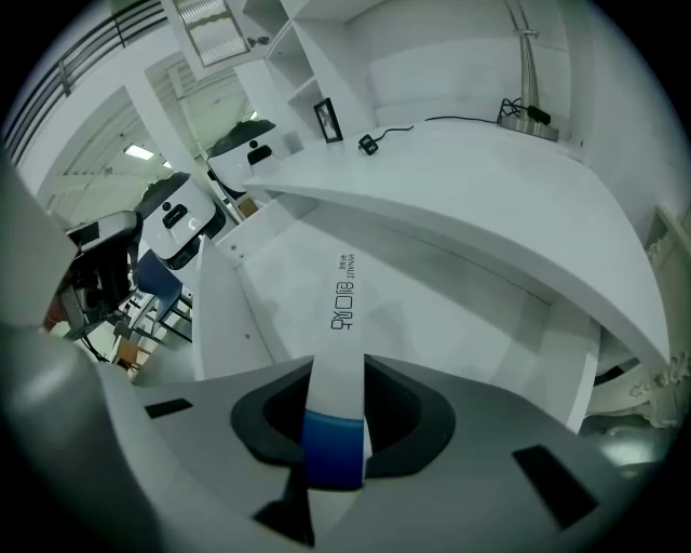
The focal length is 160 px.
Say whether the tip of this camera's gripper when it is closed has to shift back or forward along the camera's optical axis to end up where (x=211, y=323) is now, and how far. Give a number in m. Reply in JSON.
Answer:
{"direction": "forward", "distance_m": 0.026}

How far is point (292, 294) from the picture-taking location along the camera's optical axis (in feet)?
0.845

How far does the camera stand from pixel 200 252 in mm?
238

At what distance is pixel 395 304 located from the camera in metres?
0.193

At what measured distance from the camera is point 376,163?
0.562ft

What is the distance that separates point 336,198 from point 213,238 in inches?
43.61

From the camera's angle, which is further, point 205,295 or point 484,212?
point 205,295

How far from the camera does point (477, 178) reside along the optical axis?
9.8 cm

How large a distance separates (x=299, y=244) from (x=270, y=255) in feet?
0.253

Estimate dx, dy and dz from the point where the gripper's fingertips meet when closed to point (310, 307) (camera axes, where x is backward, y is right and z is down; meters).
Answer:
(-0.124, -0.043, -0.007)

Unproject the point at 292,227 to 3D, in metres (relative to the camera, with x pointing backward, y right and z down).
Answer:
(-0.403, -0.137, -0.126)

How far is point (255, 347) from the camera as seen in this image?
0.181m

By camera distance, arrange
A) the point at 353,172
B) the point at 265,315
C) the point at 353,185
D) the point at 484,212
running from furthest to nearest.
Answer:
1. the point at 265,315
2. the point at 353,172
3. the point at 353,185
4. the point at 484,212

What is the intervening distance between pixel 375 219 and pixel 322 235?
0.371 ft

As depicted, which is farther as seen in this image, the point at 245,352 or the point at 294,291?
the point at 294,291

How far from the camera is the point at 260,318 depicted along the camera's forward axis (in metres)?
0.247

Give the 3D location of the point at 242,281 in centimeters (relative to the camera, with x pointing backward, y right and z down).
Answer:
(-33.0, -22.9, 1.2)

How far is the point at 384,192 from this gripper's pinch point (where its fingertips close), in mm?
124

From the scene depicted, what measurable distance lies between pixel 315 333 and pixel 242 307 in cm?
13.8

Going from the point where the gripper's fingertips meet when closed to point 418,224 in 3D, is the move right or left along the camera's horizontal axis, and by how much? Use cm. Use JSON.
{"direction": "right", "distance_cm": 5.6}

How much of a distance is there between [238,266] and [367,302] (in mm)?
351

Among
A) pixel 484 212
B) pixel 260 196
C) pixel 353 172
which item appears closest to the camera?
pixel 484 212

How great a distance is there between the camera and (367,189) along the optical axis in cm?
12.8

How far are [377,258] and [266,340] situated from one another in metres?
0.208

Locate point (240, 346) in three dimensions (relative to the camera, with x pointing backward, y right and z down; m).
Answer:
(-0.153, -0.115, 0.078)

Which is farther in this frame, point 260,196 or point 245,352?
point 260,196

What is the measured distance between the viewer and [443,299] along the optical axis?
0.175 meters
